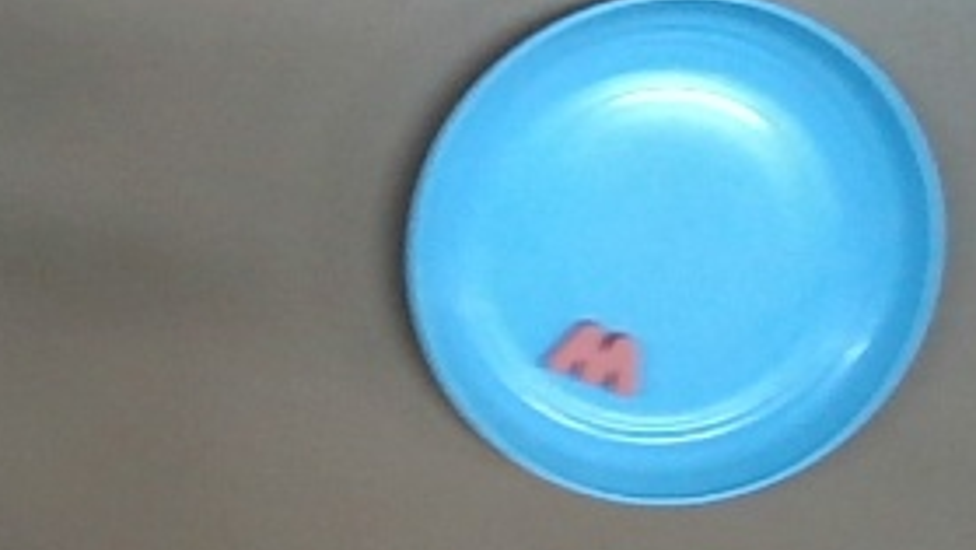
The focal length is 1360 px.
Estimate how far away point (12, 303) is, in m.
0.533
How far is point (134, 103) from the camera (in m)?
0.515
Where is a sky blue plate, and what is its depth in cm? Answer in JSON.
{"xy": [673, 232], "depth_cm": 51.9}
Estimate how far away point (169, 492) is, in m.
0.549
